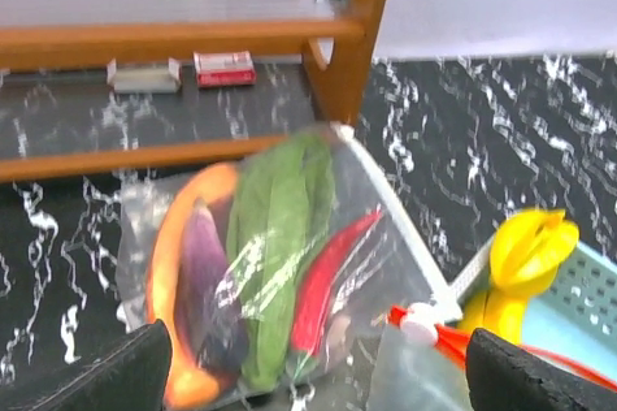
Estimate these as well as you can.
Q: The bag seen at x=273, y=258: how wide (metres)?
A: Approx. 0.266 m.
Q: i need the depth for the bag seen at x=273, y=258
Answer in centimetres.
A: Approx. 42.8 cm.
